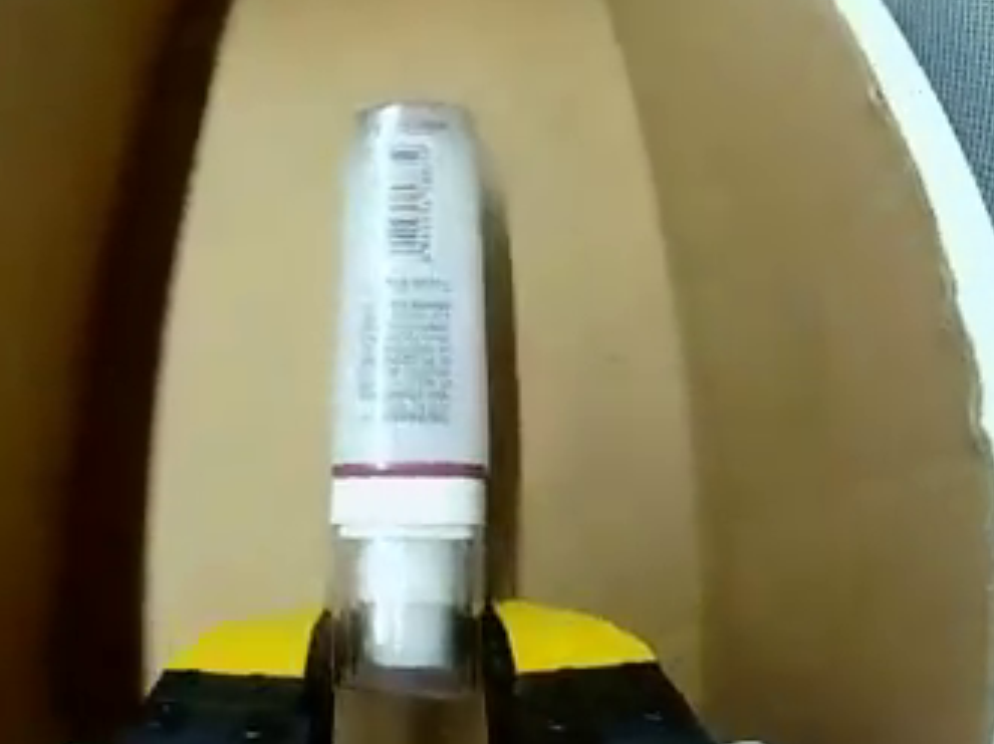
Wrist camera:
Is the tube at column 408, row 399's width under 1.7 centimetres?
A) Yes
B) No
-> B) No
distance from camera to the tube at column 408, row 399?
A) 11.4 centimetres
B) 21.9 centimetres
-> A) 11.4 centimetres
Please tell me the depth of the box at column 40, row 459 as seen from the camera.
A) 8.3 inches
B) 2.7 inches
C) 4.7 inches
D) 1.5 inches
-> C) 4.7 inches
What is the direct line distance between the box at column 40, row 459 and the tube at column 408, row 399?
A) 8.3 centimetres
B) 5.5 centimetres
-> A) 8.3 centimetres
